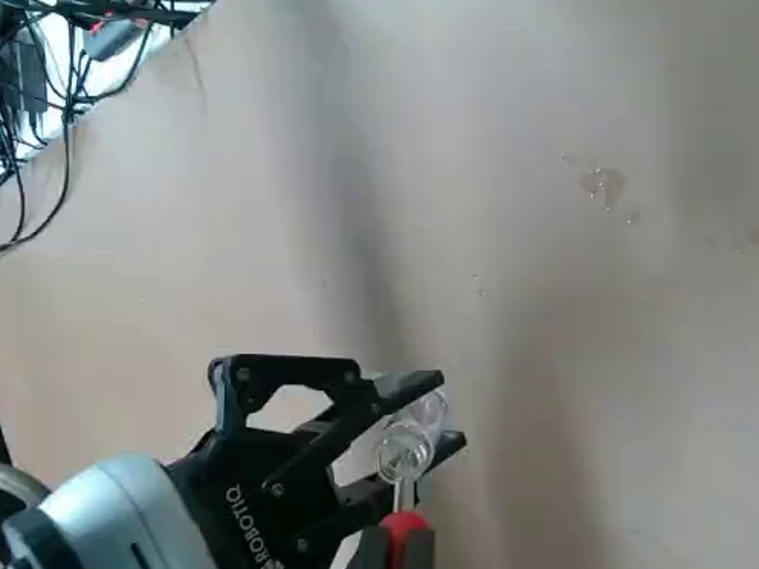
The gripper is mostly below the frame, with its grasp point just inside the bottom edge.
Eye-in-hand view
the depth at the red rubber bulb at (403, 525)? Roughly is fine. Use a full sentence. The red rubber bulb at (403, 525) sits 15 cm from the camera.
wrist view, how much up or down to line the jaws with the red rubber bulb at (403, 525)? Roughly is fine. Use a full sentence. Measured in the wrist cam image, the red rubber bulb at (403, 525)'s vertical distance from the end effector's aim line is 1 cm up.
